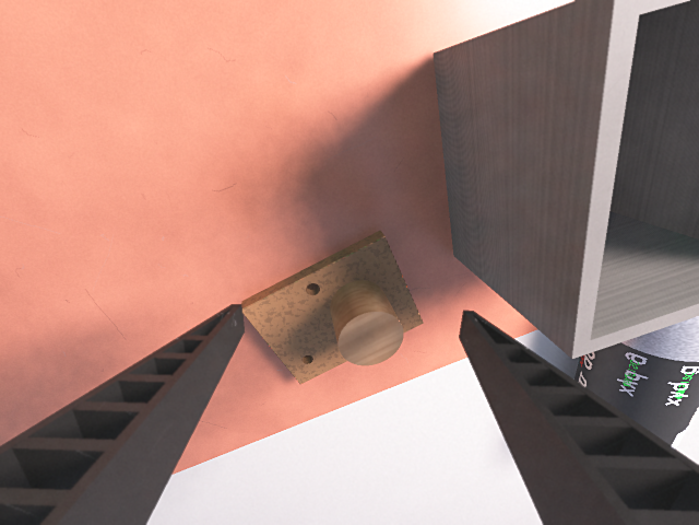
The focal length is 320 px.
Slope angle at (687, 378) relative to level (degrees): 18
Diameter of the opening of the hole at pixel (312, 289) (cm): 0.8
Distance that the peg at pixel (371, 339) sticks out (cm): 3.2
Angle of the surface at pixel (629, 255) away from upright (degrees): 0
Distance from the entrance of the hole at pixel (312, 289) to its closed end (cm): 0.7
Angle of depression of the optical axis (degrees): 62
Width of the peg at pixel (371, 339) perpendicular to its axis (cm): 3.4
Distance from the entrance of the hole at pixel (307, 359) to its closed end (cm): 0.6
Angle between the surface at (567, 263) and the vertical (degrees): 0
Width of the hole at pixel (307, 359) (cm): 0.7
